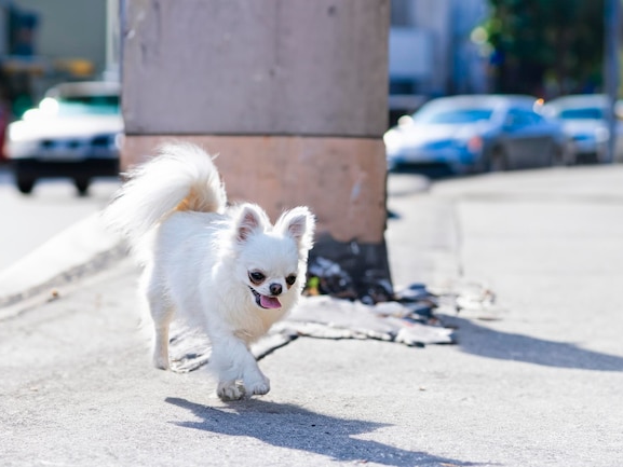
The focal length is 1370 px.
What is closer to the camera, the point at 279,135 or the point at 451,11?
the point at 279,135

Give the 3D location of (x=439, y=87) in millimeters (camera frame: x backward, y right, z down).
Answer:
(-56546, 5306, -6019)

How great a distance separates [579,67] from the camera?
55.2 m

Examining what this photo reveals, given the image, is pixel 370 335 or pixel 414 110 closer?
pixel 370 335

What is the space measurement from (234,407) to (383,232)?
3.43m

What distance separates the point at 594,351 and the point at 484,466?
2.87 metres

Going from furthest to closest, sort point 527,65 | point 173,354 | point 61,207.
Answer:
point 527,65
point 61,207
point 173,354

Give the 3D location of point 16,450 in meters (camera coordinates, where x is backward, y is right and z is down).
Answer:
(-4.96, -1.07, 0.79)

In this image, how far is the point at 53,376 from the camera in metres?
6.56

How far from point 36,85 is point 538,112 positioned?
22.8 meters

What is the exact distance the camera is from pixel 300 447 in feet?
16.6

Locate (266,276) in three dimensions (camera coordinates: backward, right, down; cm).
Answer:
(-559, -19, 18)

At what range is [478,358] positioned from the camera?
7256 millimetres

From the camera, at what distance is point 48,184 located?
80.3 feet

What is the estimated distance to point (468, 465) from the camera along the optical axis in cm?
486

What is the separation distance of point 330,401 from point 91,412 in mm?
1073

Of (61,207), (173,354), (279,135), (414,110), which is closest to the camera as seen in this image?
(173,354)

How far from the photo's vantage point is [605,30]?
5319 centimetres

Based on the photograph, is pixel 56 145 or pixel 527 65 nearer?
pixel 56 145

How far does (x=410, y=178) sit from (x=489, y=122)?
138 inches

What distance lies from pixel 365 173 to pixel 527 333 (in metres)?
1.61

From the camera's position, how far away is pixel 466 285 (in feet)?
32.4

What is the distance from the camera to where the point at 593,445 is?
207 inches
